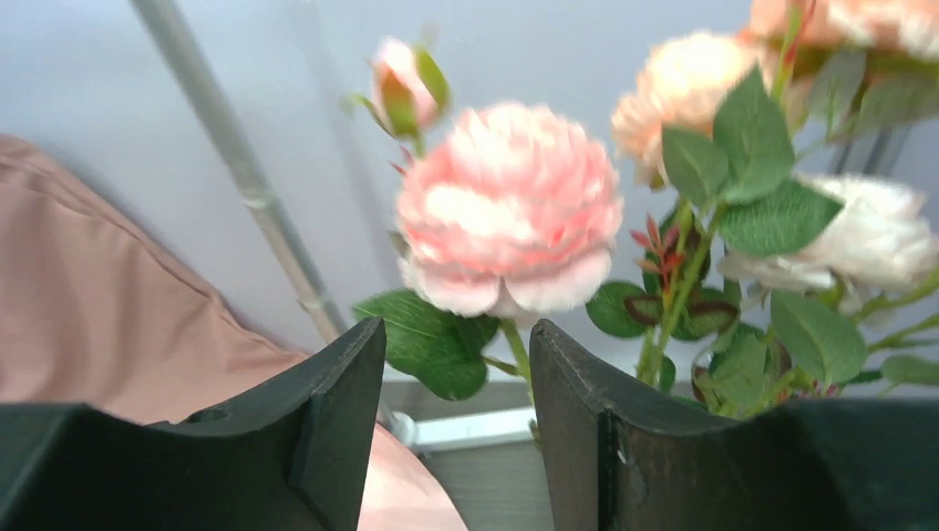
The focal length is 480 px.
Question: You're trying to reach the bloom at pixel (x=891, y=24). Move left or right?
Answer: right

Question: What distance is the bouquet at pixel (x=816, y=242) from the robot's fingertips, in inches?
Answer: 6

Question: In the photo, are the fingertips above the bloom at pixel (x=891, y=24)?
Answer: no

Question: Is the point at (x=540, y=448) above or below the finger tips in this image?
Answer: below

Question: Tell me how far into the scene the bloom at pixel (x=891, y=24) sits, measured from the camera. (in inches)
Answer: 6

